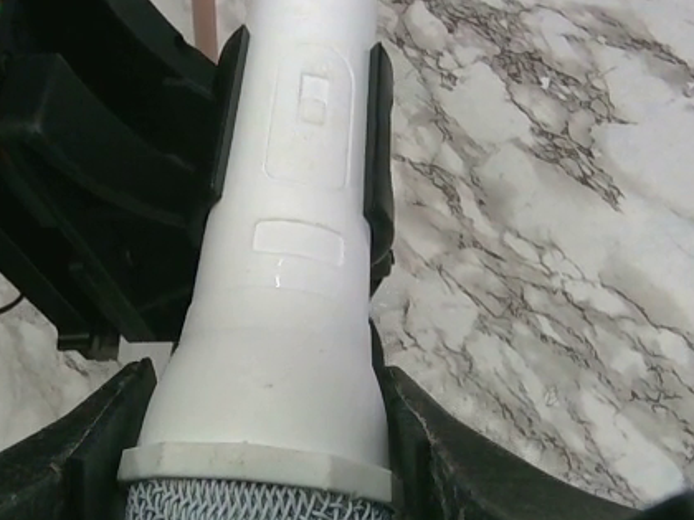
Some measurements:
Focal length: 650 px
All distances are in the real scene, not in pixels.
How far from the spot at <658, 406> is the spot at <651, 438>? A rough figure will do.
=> 17 mm.
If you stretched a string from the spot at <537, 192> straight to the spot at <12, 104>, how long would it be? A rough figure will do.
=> 320 mm.
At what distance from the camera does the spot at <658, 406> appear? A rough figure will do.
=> 349 mm.
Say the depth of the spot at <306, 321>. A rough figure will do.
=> 115 mm.
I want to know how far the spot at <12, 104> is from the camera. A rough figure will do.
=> 123 mm.
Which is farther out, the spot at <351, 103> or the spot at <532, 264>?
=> The spot at <532, 264>.
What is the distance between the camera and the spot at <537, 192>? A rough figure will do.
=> 390 mm.
